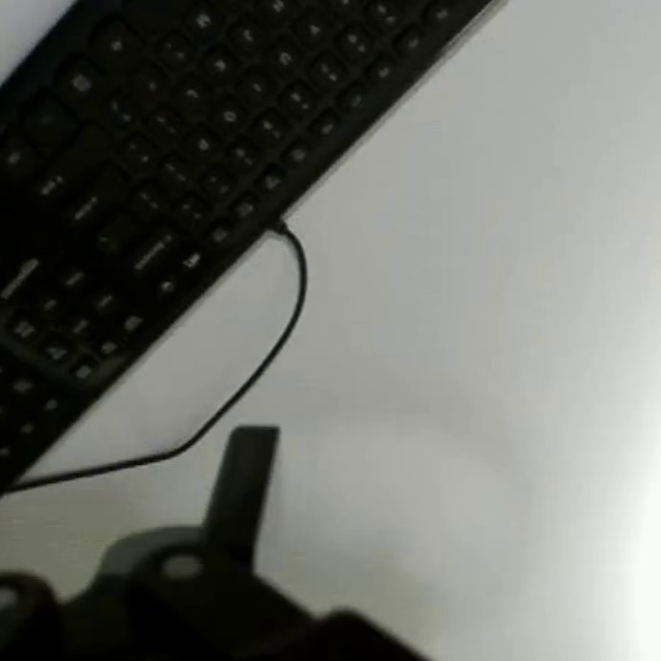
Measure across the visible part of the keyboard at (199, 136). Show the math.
Physical size ≈ 13.6 cm
Endpoints: (72, 9), (281, 218)
Size in pixels = √((281 - 72)² + (218 - 9)²) = 296 px
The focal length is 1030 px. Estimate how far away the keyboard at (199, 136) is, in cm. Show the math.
Depth = focal length × physical size / size in pixels = 1030 × 13.6 / 296 = 47.3 cm
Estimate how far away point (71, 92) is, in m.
0.47
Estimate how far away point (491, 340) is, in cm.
61.5
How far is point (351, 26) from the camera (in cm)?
47.8
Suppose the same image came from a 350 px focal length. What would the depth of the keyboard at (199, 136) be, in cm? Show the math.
Depth = focal length × physical size / size in pixels = 350 × 13.6 / 296 = 16.1 cm
